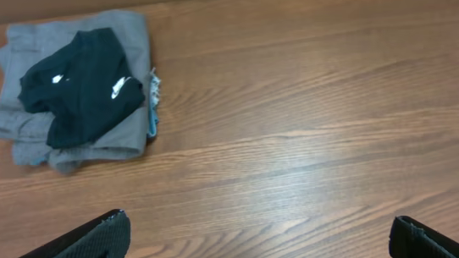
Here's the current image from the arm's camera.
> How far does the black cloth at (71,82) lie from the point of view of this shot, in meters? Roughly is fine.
0.46 meters.
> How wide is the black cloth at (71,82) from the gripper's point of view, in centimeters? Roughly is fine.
15 centimeters.
